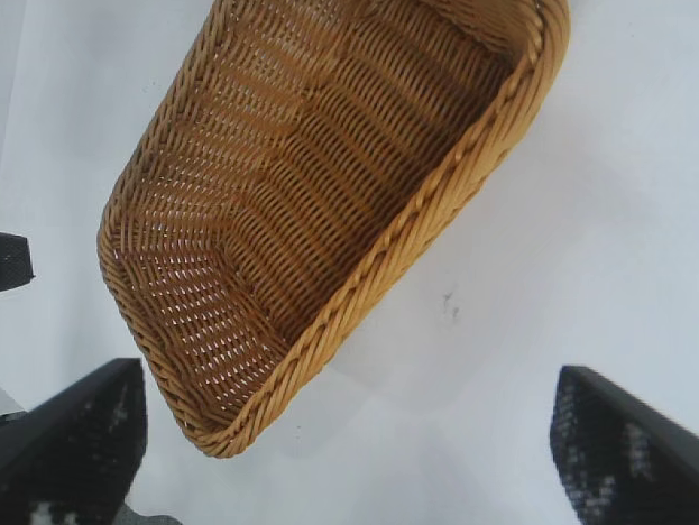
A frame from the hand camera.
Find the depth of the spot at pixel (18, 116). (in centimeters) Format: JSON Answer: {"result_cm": 58.2}
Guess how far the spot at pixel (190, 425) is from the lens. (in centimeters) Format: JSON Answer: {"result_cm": 31.3}
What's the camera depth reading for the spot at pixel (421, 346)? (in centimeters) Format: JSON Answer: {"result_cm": 31.2}
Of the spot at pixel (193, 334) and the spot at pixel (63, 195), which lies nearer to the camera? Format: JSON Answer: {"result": "spot at pixel (193, 334)"}
